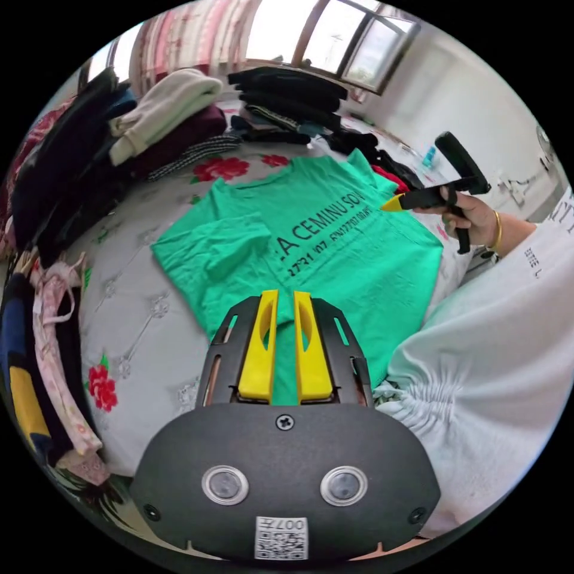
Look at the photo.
[request] Looking at this photo, what's the depth of pixel x=314, y=180 in centimeters? Number only.
[reply] 40
[request] How long would a straight line from pixel x=414, y=182 to pixel x=313, y=283 be in centimeters? Number only.
[reply] 77
[request] What's the camera's distance to pixel x=406, y=255 in centimeters? Number only.
[reply] 37
[request] what is distance between pixel x=369, y=216 and pixel x=253, y=385
Report lengths in centimeters. Number only.
[reply] 47
